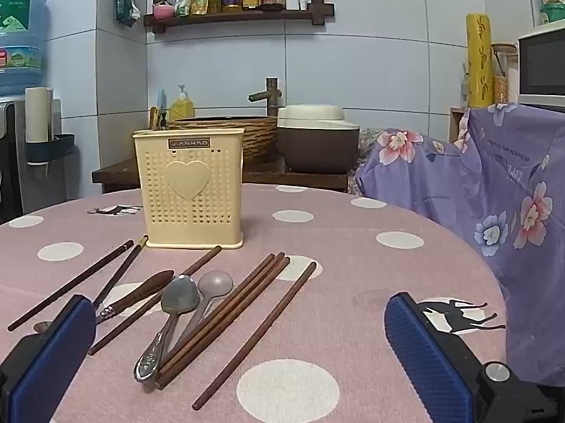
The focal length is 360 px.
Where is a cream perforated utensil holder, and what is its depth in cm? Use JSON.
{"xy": [187, 171], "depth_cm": 45.4}
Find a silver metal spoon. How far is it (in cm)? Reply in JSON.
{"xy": [181, 295], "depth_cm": 33.7}
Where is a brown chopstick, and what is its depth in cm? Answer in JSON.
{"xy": [256, 337], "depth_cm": 28.3}
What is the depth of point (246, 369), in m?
0.248
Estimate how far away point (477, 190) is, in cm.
89.7
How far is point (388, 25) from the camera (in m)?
1.246
